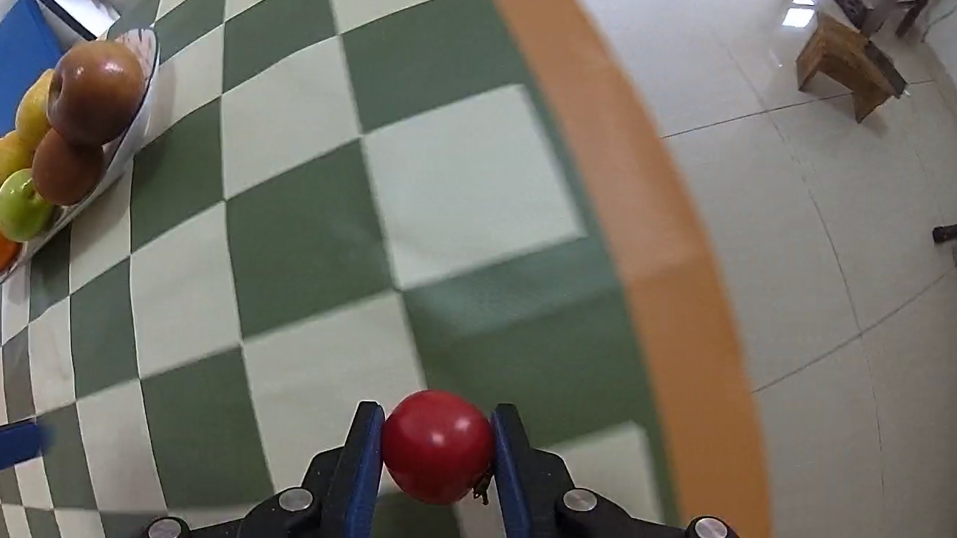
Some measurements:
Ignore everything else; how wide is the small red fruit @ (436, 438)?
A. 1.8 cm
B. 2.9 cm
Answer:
B
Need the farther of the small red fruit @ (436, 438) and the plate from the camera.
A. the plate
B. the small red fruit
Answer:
A
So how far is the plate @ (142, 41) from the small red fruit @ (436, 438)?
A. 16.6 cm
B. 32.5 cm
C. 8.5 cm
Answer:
B
